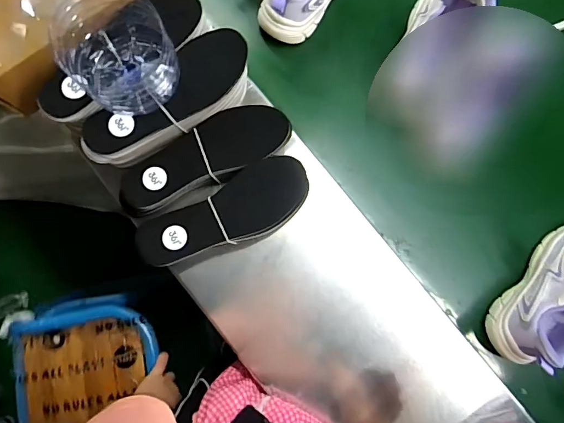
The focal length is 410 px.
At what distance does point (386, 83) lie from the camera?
0.61 metres

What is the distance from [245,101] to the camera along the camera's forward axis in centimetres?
56.2

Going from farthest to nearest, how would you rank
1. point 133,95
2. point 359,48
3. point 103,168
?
1. point 359,48
2. point 103,168
3. point 133,95

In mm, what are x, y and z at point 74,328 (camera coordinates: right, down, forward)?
(-323, 181, 665)

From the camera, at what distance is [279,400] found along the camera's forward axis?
0.51 meters

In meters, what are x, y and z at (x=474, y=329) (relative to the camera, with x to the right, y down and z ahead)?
(0.268, 0.162, 0.580)

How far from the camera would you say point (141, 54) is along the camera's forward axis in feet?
1.53

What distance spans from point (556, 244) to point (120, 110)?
0.59 metres

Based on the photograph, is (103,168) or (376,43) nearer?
(103,168)

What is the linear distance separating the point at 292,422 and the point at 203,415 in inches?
3.99

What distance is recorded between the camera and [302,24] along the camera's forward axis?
1.842 ft

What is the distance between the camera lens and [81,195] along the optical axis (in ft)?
3.28

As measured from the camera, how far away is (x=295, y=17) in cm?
54.4

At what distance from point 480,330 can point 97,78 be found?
58.2 centimetres

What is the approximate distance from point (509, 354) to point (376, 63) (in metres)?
0.44

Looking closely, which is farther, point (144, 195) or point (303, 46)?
point (303, 46)

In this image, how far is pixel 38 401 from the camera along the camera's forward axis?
655 millimetres

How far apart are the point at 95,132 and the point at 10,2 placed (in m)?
0.27

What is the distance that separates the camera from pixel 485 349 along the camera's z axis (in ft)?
1.85

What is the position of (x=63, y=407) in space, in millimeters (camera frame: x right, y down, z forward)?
(-328, 293, 650)

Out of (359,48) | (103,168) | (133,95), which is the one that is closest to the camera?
(133,95)

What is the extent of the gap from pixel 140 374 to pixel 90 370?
0.08m

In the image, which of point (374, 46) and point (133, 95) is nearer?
point (133, 95)
